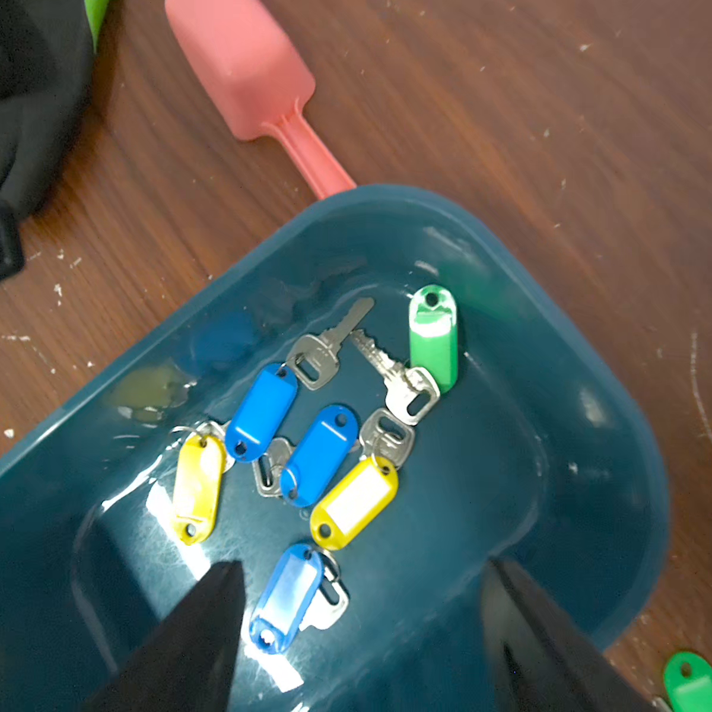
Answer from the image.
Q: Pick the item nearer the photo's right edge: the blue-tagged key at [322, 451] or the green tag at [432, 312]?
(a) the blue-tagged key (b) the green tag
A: b
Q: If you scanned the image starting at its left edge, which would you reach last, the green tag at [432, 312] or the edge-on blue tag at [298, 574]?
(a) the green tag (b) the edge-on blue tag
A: a
